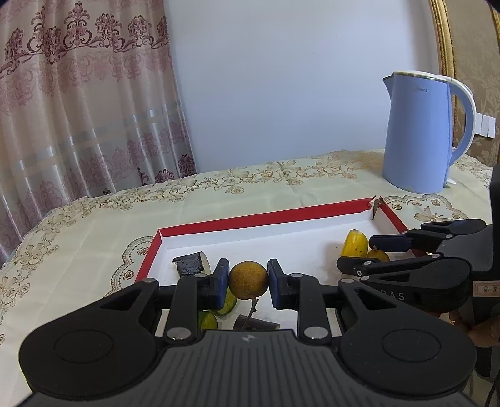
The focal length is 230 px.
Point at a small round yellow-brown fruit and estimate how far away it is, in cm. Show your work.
Pixel: (249, 279)
Endpoints: (248, 261), (248, 299)
Apparent size = 299 - 261 = 38 px
Actual size ~ 2.2 cm
Distance from the camera = focal length * actual size / apparent size = 230 * 2.2 / 38 = 13.3 cm
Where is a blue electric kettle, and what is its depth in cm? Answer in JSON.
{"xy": [419, 156], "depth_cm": 34.2}
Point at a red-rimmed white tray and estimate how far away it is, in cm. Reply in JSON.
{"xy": [304, 239], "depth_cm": 30.1}
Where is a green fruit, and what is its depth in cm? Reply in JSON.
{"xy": [231, 304], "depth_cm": 21.8}
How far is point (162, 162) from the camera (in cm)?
113.5
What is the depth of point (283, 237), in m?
0.31
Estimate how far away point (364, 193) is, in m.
0.39
